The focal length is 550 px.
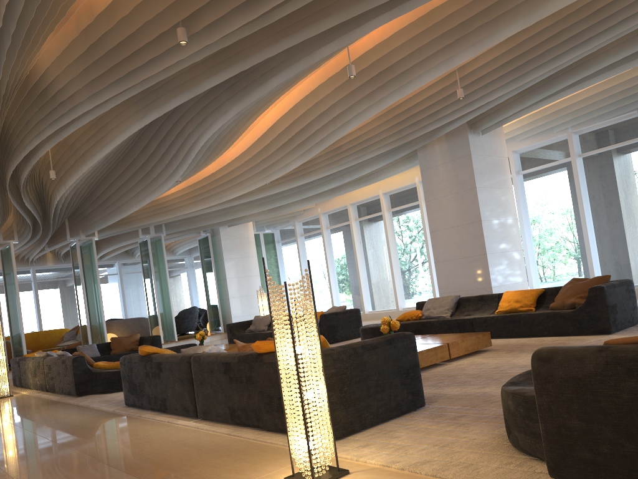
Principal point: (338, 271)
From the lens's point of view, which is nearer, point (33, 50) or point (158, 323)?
point (33, 50)

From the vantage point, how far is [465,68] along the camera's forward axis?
8078mm

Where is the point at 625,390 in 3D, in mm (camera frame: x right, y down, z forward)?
(1076, 447, 2070)

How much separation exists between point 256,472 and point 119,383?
5.22 meters

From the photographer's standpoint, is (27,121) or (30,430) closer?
(30,430)

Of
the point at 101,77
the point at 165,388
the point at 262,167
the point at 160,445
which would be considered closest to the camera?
the point at 160,445

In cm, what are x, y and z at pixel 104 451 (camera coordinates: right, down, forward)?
(-181, 139, 427)

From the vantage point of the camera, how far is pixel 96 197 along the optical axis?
502 inches

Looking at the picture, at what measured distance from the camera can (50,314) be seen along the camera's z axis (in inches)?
829

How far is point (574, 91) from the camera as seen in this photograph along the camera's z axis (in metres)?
8.67

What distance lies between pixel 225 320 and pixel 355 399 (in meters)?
14.6

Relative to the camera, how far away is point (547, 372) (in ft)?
7.55

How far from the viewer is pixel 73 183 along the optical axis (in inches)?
402

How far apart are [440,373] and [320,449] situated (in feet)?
9.19

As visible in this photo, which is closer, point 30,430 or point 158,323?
point 30,430

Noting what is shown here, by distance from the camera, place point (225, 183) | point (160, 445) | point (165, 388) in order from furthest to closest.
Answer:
1. point (225, 183)
2. point (165, 388)
3. point (160, 445)

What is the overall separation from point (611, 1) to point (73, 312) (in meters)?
20.9

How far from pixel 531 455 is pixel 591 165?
10038 mm

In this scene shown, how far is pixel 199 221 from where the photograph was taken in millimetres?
16452

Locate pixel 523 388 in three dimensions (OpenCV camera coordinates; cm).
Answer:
(96, 61, 288)

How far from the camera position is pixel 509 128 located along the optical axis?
38.8ft

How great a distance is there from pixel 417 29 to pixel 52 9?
3873mm

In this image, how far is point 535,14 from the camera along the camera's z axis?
5.91m
